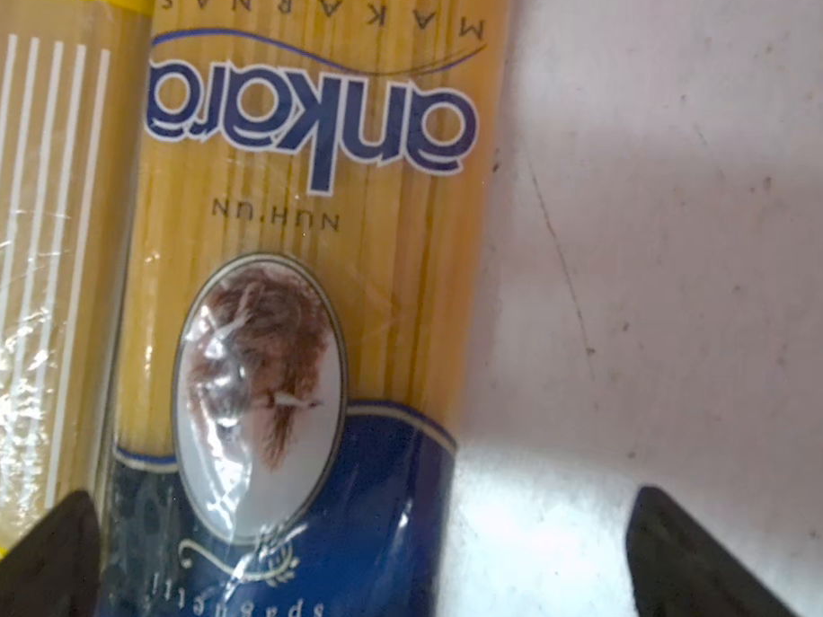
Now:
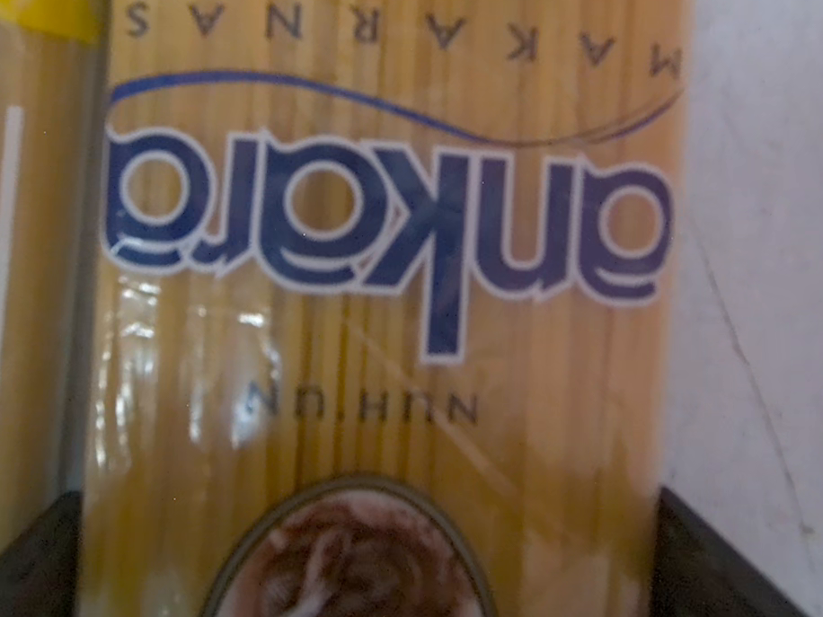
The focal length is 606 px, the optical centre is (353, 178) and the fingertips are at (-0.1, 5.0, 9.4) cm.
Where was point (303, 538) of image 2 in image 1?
[238, 285]
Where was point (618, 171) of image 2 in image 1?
[435, 92]
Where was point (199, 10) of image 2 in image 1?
out of view
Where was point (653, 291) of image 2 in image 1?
[456, 167]
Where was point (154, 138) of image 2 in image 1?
[173, 65]
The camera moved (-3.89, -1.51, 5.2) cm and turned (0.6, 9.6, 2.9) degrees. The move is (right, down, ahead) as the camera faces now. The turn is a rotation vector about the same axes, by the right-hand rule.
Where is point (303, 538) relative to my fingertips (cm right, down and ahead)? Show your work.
Match in image 1: (238, 285)
Lens distortion: small
With the camera's turn undone = (238, 285) rotated by (-0.6, -9.6, -2.9) degrees = (134, 305)
Disparity in y = 305 - 538 = -233 px
Pixels from centre = 305 - 178 = 127 px
Depth = (focal length * move down - pixels from centre * move ahead) / disparity = (606 * (-1.51) - 127 * 5.2) / (-233) = (-915.06 - 660.4) / (-233) = -1575.46 / (-233) = 6.8 cm
Right of the camera ~ -0.6 cm
Down from the camera ~ 3.8 cm
Offset = (right, down, depth) - fingertips = (-0.6, 3.8, 6.8) - (-0.1, 5.0, 9.4) = (-0.5, -1.2, -2.6) cm
Is that point where the fingertips would close? no
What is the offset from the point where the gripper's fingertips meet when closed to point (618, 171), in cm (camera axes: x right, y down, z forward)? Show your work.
Match in image 1: (435, 92)
Lens distortion: small
With the camera's turn undone = (435, 92) rotated by (-0.6, -9.6, -2.9) degrees = (329, 98)
Disparity in x = 329 - 618 = -289 px
Pixels from centre = 329 - 353 = -24 px
Depth = (focal length * move right - pixels from centre * move ahead) / disparity = (606 * (-3.89) - (-24) * 5.2) / (-289) = (-2357.34 - (-124.8)) / (-289) = -2232.54 / (-289) = 7.7 cm
Right of the camera = (x - centre x) * depth / focal length = (618 - 353) * 7.7 / 606 = 3.4 cm
Down from the camera = (y - centre y) * depth / focal length = (171 - 178) * 7.7 / 606 = -0.1 cm
Offset = (right, down, depth) - fingertips = (3.4, -0.1, 7.7) - (-0.1, 5.0, 9.4) = (3.5, -5.1, -1.7) cm
Is that point where the fingertips would close? no
